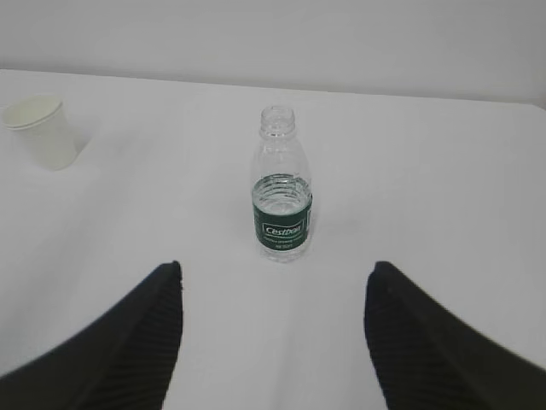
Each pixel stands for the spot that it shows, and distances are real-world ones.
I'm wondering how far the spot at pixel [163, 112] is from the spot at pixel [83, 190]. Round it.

19 cm

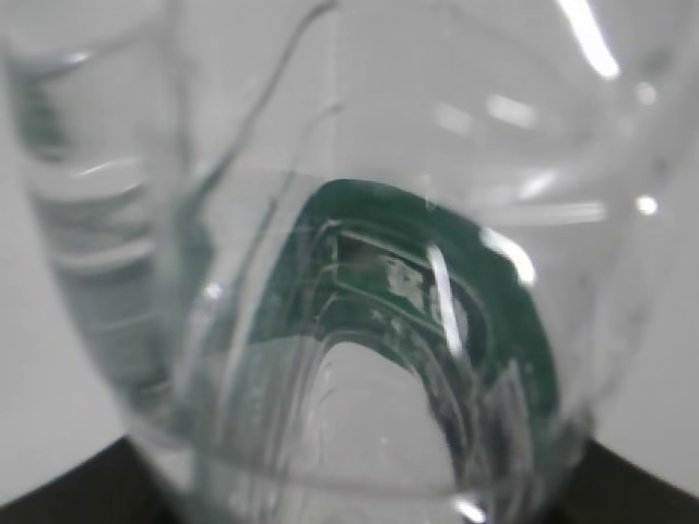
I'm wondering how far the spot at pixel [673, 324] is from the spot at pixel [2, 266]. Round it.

33 cm

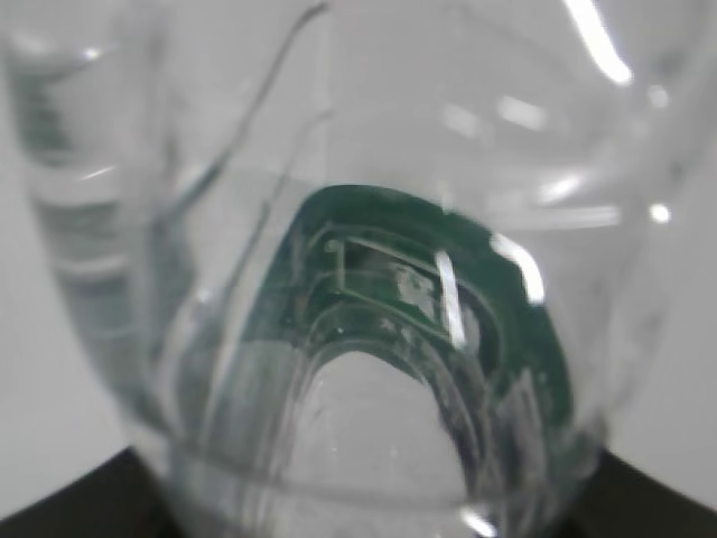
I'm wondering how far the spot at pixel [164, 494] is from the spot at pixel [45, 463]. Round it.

28 cm

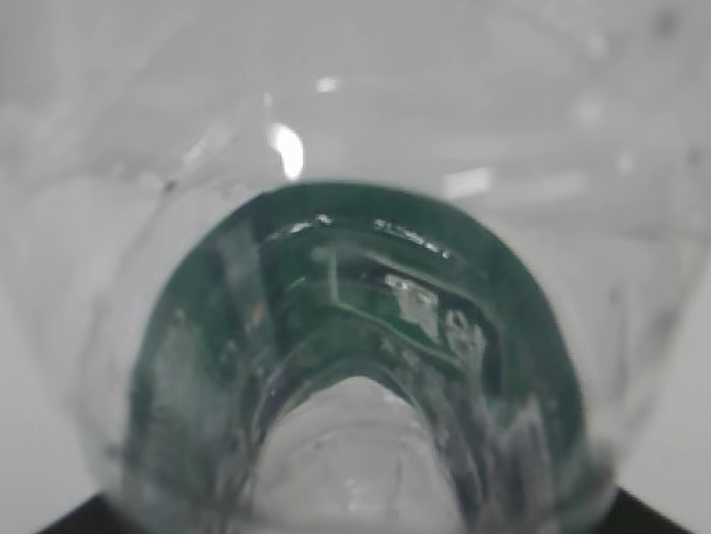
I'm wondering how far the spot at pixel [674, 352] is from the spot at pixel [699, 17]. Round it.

18 cm

